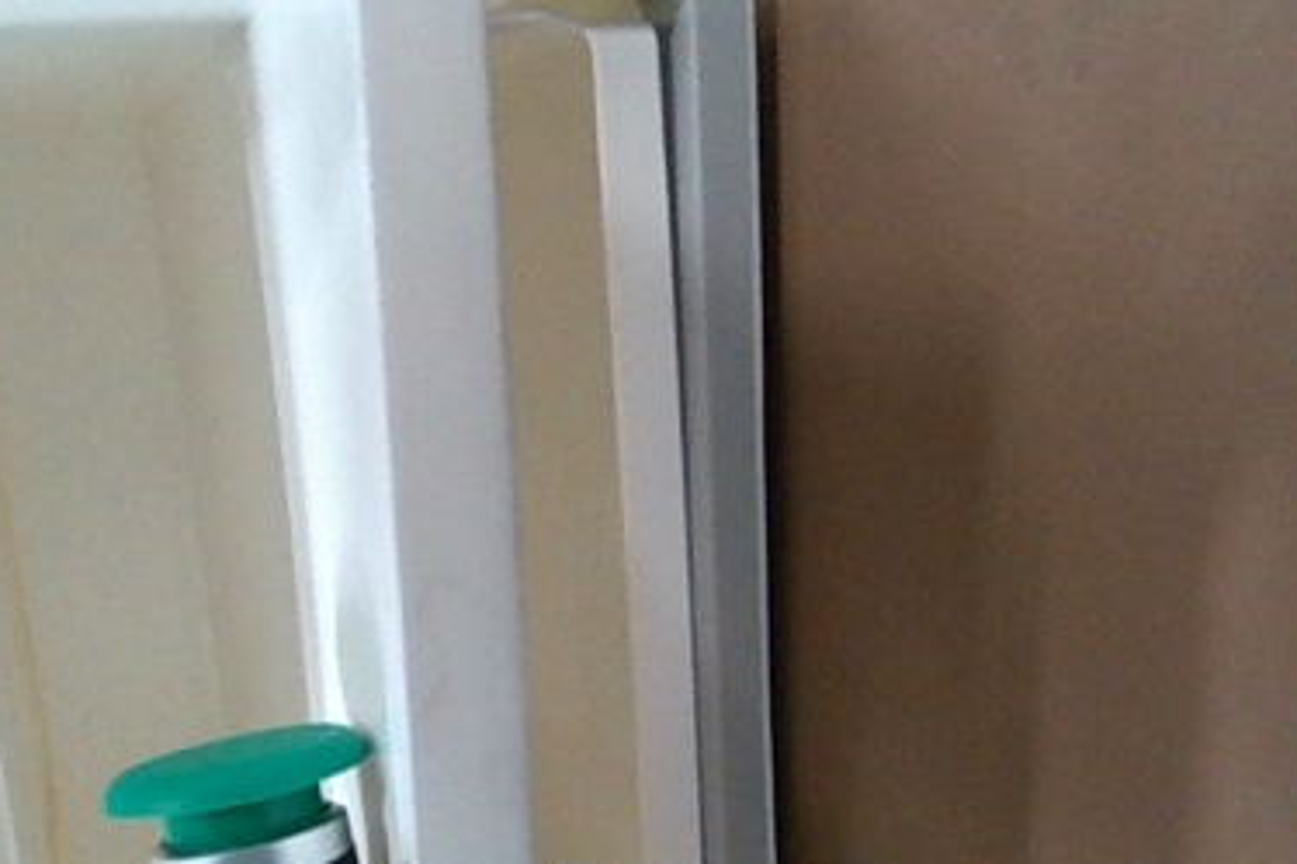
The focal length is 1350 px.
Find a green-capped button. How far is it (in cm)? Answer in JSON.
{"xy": [234, 792], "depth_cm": 15.6}
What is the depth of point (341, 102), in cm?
12.5
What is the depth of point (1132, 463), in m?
0.167
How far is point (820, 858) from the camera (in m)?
0.258
